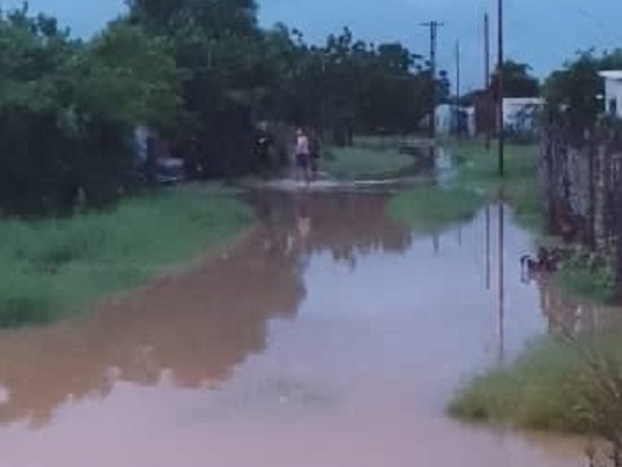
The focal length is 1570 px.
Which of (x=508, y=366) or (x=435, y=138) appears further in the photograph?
(x=435, y=138)

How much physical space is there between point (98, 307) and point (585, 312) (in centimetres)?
506

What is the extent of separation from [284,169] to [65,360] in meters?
29.5

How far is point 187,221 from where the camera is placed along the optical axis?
24.3 meters

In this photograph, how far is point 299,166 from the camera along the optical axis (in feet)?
131

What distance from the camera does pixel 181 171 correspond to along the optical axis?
36.4 m

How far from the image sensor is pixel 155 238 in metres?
21.5

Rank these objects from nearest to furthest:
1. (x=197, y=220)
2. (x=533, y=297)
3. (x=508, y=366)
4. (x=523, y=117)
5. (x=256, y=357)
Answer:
(x=508, y=366)
(x=256, y=357)
(x=533, y=297)
(x=197, y=220)
(x=523, y=117)

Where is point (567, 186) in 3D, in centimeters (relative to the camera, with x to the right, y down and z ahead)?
(319, -59, 1944)

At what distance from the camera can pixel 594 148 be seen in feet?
53.1

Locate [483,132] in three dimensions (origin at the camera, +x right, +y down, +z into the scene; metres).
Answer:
(7.02, -4.10, 63.71)

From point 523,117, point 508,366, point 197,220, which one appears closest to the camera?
point 508,366

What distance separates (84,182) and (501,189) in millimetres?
11156

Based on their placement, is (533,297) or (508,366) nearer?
(508,366)

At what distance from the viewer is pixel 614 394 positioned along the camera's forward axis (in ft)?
20.8

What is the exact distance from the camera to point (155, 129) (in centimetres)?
3251

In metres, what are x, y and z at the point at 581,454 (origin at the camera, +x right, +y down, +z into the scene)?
(1.56, 1.28, 9.02)

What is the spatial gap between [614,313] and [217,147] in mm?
25844

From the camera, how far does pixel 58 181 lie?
2464 centimetres

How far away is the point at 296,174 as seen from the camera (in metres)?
40.4

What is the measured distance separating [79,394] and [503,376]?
3364mm

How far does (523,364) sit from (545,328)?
310 cm

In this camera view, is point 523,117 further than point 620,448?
Yes
